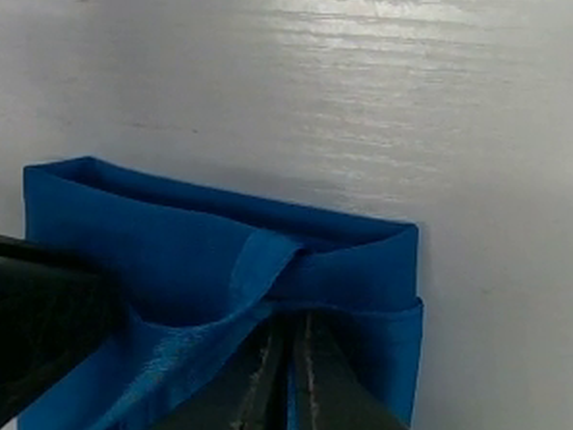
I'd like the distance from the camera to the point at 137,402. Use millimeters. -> Close to 152 millimeters.
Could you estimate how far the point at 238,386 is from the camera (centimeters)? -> That's 10.4 centimeters.
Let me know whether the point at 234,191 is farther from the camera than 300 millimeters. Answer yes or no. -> no
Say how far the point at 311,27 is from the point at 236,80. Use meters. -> Around 0.018 meters, point to point.
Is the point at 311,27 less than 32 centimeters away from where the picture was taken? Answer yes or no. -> yes
